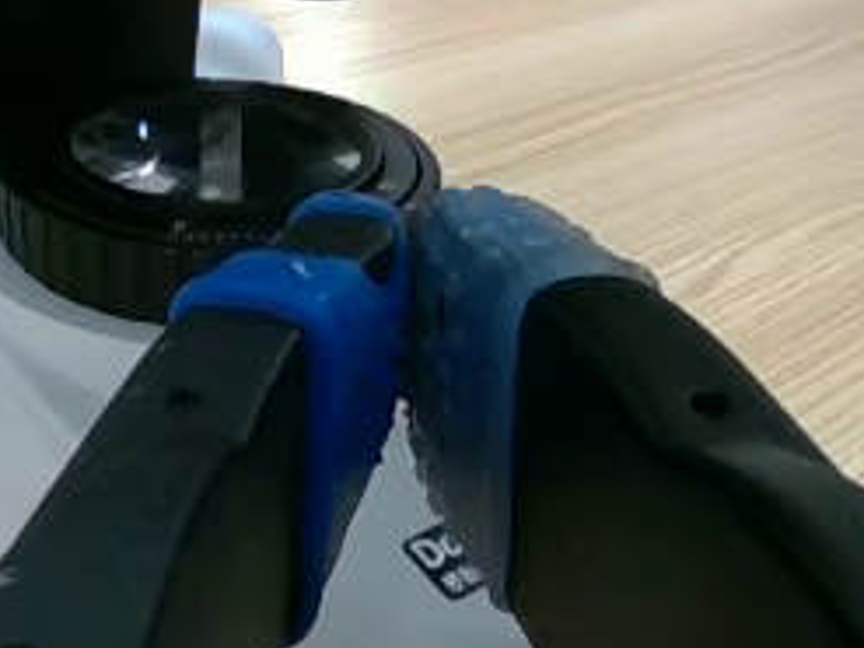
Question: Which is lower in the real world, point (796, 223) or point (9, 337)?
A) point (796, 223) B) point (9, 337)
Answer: A) point (796, 223)

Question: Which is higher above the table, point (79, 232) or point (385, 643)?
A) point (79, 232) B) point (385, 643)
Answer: A) point (79, 232)

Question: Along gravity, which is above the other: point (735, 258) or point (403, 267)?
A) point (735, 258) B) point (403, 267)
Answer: B) point (403, 267)

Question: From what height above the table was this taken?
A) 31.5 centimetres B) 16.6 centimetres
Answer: B) 16.6 centimetres

